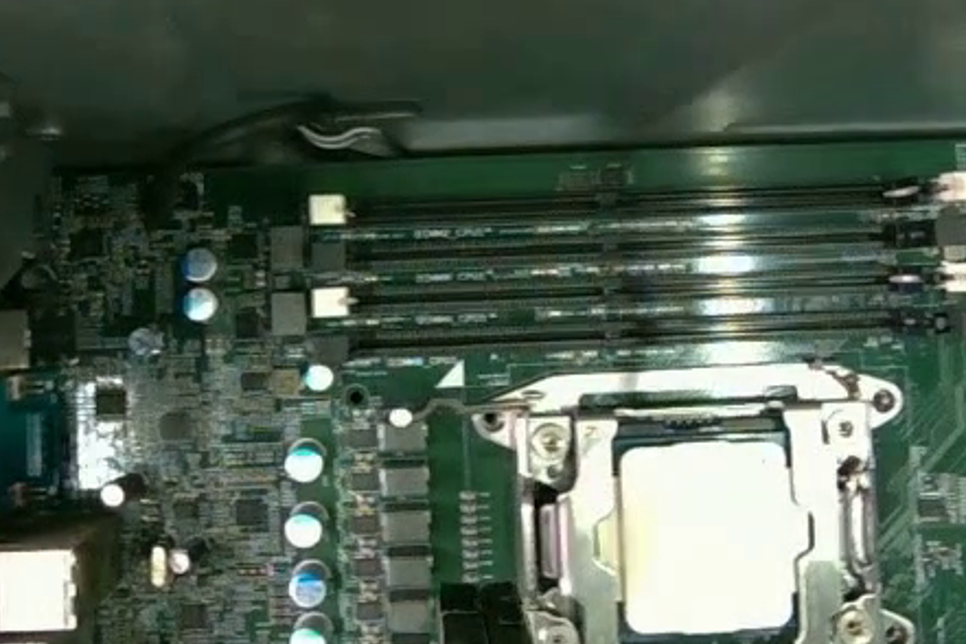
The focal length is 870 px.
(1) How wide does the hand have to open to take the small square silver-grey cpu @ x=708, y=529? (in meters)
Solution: The small square silver-grey cpu @ x=708, y=529: about 0.043 m.
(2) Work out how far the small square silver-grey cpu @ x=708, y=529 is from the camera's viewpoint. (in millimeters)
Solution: Close to 199 mm.
